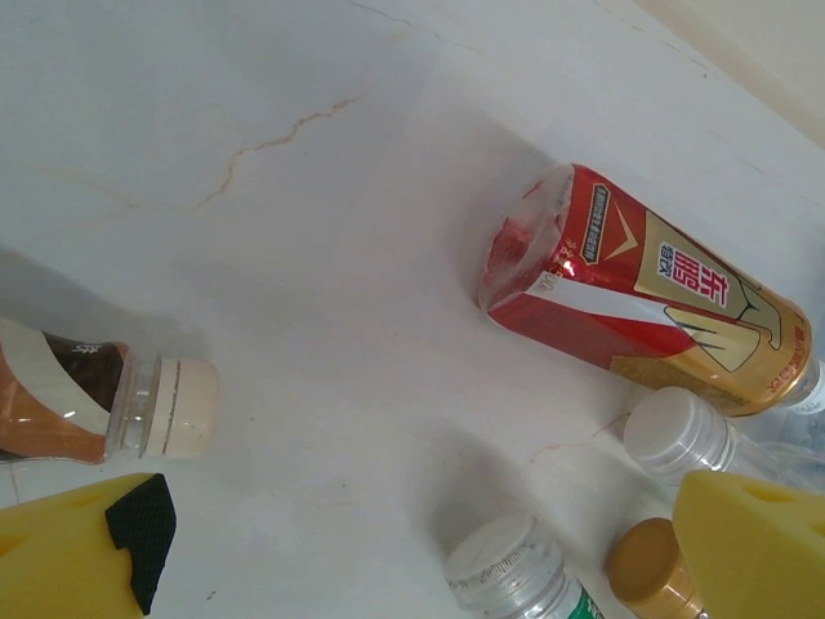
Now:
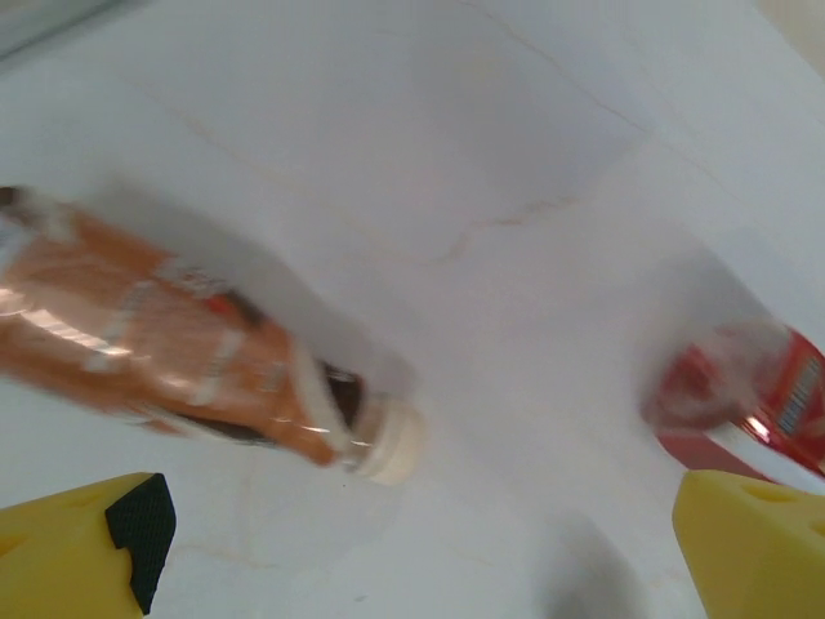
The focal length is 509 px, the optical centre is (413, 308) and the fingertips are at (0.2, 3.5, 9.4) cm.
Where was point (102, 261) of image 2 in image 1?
out of view
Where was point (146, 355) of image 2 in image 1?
out of view
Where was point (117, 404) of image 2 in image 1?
out of view
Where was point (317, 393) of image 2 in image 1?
[44, 372]
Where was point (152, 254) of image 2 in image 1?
out of view
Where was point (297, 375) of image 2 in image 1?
[6, 359]
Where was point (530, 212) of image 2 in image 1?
[300, 124]
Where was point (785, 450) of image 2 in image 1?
[595, 279]
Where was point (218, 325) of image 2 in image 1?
out of view
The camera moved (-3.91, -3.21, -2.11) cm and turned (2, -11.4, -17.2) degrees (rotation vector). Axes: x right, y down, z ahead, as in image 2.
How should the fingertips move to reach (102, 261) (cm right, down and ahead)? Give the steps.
Match in image 1: out of view, so can't triangulate
Estimated depth ≈ 15.0 cm
Right of the camera = (x − centre x) × depth ÷ focal length = (102 − 413) × 15.0 ÷ 509 = -9.2 cm
Down from the camera = (y − centre y) × depth ÷ focal length = (261 − 308) × 15.0 ÷ 509 = -1.4 cm
Offset = (right, down, depth) − fingertips = (-9.2, -1.4, 15.0) − (0.2, 3.5, 9.4) = (-9.4, -4.9, 5.6) cm
Between the fingers? no
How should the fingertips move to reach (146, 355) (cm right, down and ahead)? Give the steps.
Match in image 1: out of view, so can't triangulate
Estimated depth ≈ 14.9 cm
Right of the camera = (x − centre x) × depth ÷ focal length = (146 − 413) × 14.9 ÷ 509 = -7.8 cm
Down from the camera = (y − centre y) × depth ÷ focal length = (355 − 308) × 14.9 ÷ 509 = 1.4 cm
Offset = (right, down, depth) − fingertips = (-7.8, 1.4, 14.9) − (0.2, 3.5, 9.4) = (-8.0, -2.1, 5.5) cm
Between the fingers? no
